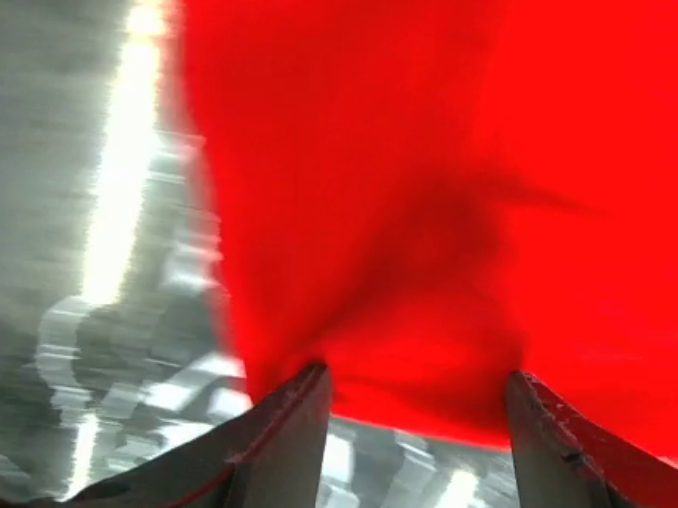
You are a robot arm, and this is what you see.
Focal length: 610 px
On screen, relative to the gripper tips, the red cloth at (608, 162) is higher.
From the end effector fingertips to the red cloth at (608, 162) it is 6.9 centimetres.
